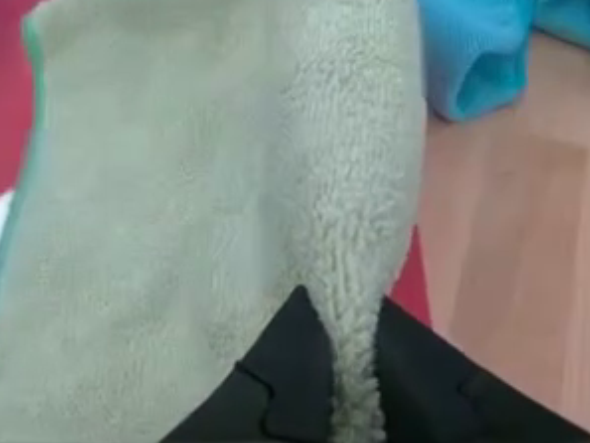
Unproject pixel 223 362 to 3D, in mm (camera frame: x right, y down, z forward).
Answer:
(-18, 35, 160)

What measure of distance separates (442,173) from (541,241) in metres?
0.057

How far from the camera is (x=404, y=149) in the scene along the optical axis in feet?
0.381

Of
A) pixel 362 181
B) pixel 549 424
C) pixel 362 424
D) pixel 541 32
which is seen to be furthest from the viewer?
pixel 541 32

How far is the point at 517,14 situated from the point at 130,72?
21.4 centimetres

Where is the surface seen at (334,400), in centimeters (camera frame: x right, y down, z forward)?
(0.5, 2.4, 8.8)

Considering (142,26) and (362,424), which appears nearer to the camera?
(362,424)

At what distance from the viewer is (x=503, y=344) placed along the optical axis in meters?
0.274

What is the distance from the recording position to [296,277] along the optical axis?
10.7cm

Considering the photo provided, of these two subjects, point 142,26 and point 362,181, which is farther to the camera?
point 142,26

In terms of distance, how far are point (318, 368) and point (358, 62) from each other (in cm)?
7.2

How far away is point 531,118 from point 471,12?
6.4 centimetres

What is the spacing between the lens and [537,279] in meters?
0.290

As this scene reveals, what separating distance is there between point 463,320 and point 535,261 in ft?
0.153

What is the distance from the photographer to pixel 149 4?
0.242 meters

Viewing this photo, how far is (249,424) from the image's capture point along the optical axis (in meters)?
0.062

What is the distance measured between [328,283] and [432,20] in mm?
256

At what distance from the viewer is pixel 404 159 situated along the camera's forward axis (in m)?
0.115

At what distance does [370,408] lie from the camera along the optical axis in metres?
0.085

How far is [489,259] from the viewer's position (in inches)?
11.64

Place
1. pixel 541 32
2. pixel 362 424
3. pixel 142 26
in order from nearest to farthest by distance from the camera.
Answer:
pixel 362 424, pixel 142 26, pixel 541 32

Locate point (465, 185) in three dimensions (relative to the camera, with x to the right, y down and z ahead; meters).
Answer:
(0.083, -0.018, 0.317)
